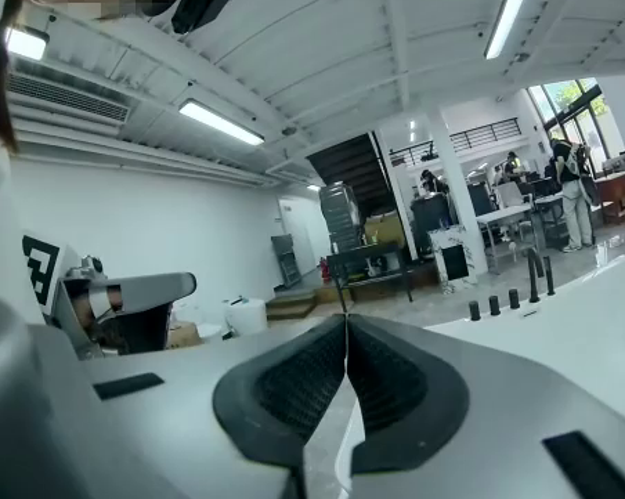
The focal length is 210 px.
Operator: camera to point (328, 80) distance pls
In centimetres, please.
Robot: 198.7 centimetres.
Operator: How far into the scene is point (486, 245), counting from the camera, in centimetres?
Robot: 256.3 centimetres.
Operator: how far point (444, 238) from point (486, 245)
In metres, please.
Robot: 1.080 metres.
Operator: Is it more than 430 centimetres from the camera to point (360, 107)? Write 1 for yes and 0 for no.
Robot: 0
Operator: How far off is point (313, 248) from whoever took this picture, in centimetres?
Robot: 562.4 centimetres.
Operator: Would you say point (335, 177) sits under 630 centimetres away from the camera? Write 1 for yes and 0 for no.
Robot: 1
